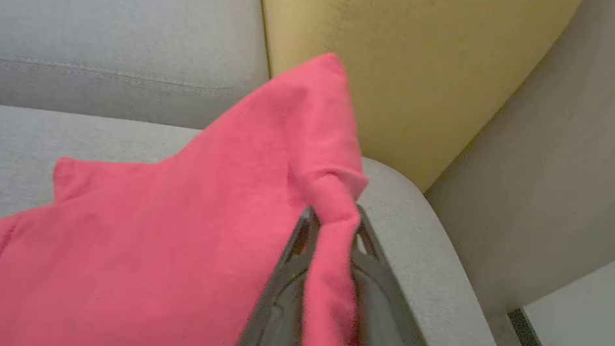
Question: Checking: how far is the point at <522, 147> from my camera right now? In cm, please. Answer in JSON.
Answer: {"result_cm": 44.0}

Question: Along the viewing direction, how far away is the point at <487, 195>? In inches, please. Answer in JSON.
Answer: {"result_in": 19.2}

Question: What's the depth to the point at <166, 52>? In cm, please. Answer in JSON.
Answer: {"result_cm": 42.5}

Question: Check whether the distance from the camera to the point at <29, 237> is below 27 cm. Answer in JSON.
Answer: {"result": true}

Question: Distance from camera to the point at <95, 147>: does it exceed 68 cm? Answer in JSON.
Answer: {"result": false}

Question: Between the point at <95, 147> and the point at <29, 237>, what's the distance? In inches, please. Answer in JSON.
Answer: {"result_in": 4.7}

